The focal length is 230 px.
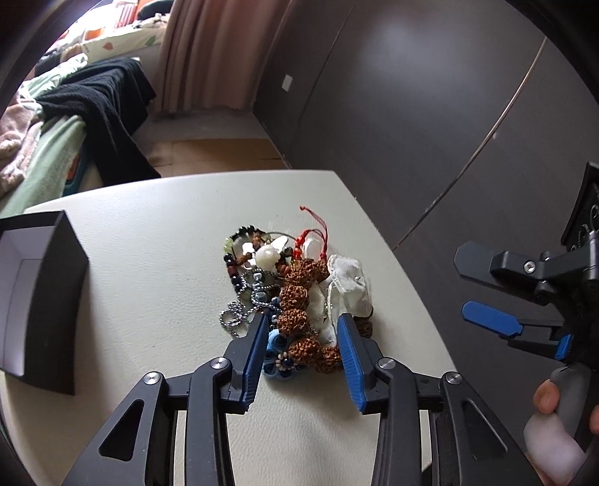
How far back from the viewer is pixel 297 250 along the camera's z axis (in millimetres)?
182

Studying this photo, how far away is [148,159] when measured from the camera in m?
0.79

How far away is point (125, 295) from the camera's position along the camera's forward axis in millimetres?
128

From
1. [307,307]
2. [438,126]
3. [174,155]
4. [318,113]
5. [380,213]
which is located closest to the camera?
[307,307]

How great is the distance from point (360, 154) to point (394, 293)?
58.6 cm

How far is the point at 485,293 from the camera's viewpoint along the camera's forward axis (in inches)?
15.54

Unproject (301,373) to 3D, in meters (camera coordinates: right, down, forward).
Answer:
(0.000, 0.077, 0.143)

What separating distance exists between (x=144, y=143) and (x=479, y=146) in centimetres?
131.5

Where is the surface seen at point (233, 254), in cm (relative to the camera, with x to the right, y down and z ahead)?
(-5.3, -0.4, 17.5)

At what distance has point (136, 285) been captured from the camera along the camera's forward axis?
0.14 meters

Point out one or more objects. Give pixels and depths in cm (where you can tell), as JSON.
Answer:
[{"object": "small pale stones", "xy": [270, 258], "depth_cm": 15.5}, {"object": "silver ball chain", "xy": [240, 314]}, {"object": "white bench", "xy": [150, 239], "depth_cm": 16.0}, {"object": "red cord", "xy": [318, 231]}, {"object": "brown seed-bead bracelet", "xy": [296, 317]}, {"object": "black open box", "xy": [41, 299]}]

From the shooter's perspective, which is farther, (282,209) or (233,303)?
(282,209)

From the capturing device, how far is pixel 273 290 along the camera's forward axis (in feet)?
0.53

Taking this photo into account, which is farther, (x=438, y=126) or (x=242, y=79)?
(x=242, y=79)

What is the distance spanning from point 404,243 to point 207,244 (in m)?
0.54

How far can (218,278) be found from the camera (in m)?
0.16

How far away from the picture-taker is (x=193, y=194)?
7.93 inches

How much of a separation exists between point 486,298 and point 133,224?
624 mm
